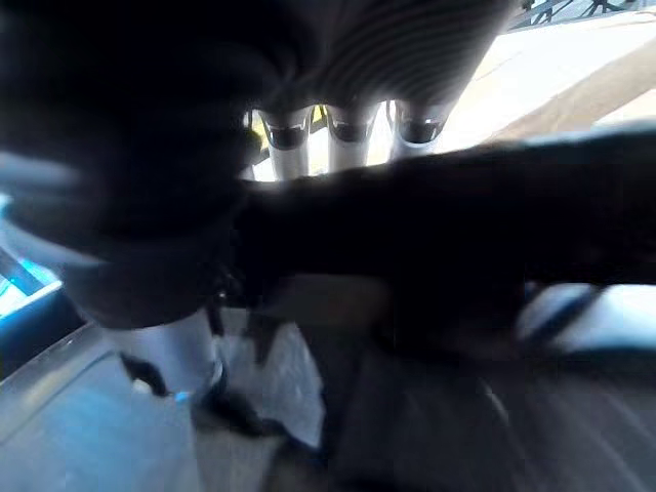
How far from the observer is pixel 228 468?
84 millimetres

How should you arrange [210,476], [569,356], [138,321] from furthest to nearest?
[569,356] > [210,476] > [138,321]

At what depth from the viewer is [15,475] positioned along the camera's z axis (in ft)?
0.412

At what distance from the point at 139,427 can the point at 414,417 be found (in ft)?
0.290

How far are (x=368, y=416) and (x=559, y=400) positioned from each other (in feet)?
0.318

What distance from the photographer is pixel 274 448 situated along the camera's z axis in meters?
0.086

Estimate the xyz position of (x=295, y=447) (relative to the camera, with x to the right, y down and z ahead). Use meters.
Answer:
(-0.007, 0.052, 0.085)

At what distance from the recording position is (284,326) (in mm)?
109

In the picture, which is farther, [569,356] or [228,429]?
[569,356]

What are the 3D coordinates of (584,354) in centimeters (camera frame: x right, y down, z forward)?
(11.1, 4.0, 13.0)

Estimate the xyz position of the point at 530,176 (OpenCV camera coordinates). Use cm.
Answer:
(4.9, -1.9, 7.3)

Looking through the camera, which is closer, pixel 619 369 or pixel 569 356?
pixel 619 369

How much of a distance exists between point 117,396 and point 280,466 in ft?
0.257

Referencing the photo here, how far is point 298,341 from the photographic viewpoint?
4.15 inches

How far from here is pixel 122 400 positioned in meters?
0.118

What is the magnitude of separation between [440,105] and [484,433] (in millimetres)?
101

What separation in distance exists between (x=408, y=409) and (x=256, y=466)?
0.145ft

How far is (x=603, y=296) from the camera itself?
94 millimetres

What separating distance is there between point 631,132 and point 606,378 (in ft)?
0.344

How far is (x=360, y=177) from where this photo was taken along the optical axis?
8.3cm

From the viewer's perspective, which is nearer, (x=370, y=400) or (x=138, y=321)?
(x=138, y=321)

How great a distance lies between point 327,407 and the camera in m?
0.092

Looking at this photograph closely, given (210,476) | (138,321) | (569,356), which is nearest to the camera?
(138,321)
